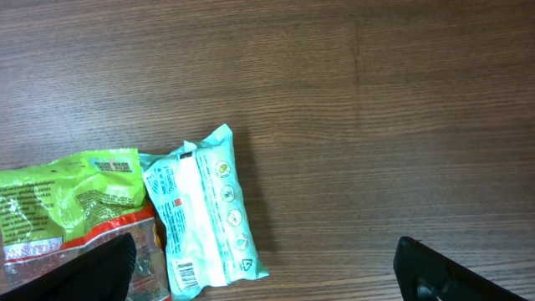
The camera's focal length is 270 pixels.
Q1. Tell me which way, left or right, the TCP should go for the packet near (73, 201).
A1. Left, that's it.

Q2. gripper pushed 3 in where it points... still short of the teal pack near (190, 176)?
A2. yes

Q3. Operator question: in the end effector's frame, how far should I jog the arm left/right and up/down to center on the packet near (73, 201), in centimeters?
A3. Aligning the claw with the packet near (73, 201) in the gripper's frame takes 16.2 cm to the left and 6.2 cm down.

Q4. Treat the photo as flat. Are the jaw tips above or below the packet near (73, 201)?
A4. In the photo, the jaw tips are below the packet near (73, 201).

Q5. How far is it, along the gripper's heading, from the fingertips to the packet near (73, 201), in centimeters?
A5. 11.4 cm in the pointing direction.

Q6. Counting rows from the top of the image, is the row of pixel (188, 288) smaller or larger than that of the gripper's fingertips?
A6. The row number is larger for pixel (188, 288).

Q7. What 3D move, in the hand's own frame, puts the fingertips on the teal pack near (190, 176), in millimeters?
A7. You'd move 58 mm to the left, 33 mm down and 107 mm forward.

